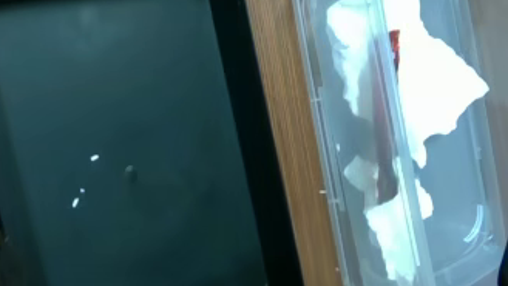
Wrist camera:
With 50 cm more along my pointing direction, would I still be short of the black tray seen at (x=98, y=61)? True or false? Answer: False.
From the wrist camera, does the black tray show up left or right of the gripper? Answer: Left.
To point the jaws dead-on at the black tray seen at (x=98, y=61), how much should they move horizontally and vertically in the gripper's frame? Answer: Left by 11.1 cm, then down by 6.6 cm.
